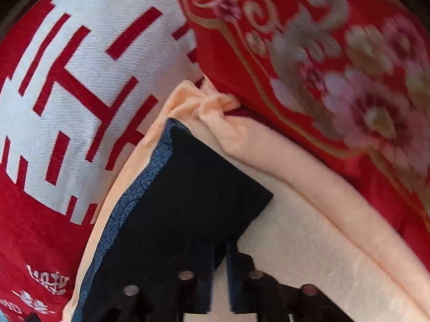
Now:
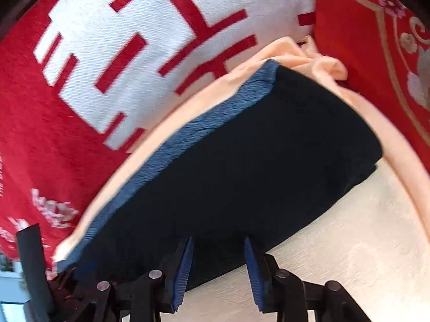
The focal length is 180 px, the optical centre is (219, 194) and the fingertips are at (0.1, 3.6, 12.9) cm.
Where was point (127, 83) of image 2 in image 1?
[68, 173]
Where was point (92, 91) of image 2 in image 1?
[45, 184]
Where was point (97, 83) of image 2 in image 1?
[46, 177]
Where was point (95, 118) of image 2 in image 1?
[56, 204]
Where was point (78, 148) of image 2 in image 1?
[52, 229]
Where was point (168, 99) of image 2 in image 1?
[103, 176]
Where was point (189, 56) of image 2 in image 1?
[104, 139]
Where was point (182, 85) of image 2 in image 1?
[109, 162]
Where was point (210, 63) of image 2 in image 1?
[124, 135]
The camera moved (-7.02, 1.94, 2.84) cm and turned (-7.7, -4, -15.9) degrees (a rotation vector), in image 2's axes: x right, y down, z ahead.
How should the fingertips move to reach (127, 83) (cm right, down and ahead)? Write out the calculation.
Same point in image 1: (68, 173)
Lens distortion: too large to triangulate
Estimated depth ≈ 15.4 cm
Right of the camera ≈ -10.3 cm
Down from the camera ≈ -12.5 cm
Offset = (right, down, depth) - fingertips = (-10.3, -12.5, 15.4) - (0.1, 3.6, 12.9) = (-10.4, -16.1, 2.5) cm
Between the fingers? no
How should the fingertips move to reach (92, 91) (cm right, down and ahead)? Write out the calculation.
Same point in image 1: (45, 184)
Lens distortion: too large to triangulate
Estimated depth ≈ 14.4 cm
Right of the camera ≈ -14.8 cm
Down from the camera ≈ -12.1 cm
Offset = (right, down, depth) - fingertips = (-14.8, -12.1, 14.4) - (0.1, 3.6, 12.9) = (-14.9, -15.7, 1.5) cm
Between the fingers? no
